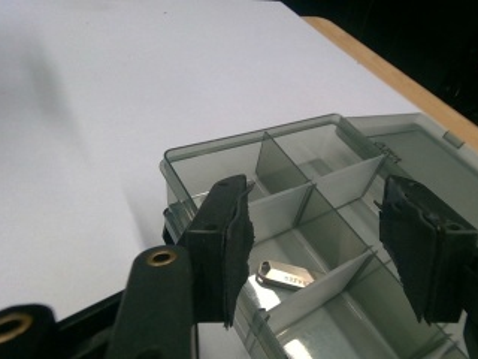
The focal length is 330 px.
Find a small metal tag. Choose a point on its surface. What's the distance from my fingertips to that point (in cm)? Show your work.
Where the fingertips would meet: at (313, 198), depth: about 11.2 cm
Small metal tag: at (286, 274), depth: about 17.8 cm
Forward = object depth - fingertip depth = 17.8 - 11.2 = 6.6 cm
Right of the fingertips: about -1.0 cm
Down from the fingertips: about 4.6 cm
Straight-line distance = sqrt(forward^2 + right^2 + down^2) = sqrt(6.6^2 + (-1.0)^2 + 4.6^2) = 8.1 cm
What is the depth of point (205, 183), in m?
0.197
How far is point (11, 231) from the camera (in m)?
0.165
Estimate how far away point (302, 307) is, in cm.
15.0
